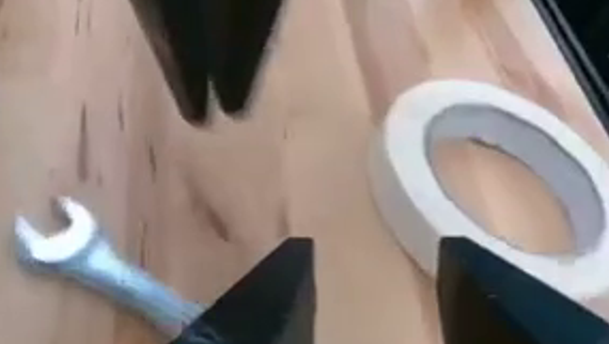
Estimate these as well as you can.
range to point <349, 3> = 14.3 inches
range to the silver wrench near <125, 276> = 8.3 inches
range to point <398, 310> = 9.3 inches
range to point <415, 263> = 10.0 inches
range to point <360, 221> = 10.2 inches
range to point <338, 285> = 9.3 inches
